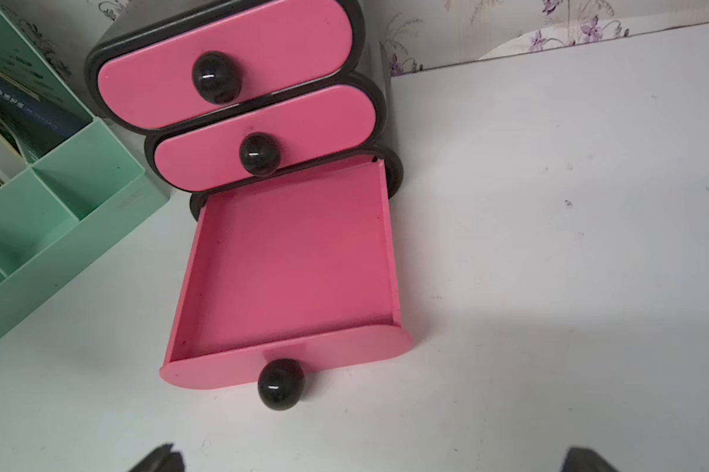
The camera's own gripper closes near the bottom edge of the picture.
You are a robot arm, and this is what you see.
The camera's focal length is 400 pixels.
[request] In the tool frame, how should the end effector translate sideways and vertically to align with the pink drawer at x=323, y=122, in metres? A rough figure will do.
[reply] Left 0.03 m / up 0.03 m.
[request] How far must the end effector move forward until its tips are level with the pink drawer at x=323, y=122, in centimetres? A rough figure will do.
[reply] 24 cm.
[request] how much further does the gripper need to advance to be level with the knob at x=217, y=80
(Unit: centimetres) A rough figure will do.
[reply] 20 cm.
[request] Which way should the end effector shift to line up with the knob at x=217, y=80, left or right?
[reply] Left.
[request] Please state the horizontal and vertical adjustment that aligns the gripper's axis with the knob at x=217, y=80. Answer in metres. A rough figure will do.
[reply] Left 0.09 m / up 0.06 m.
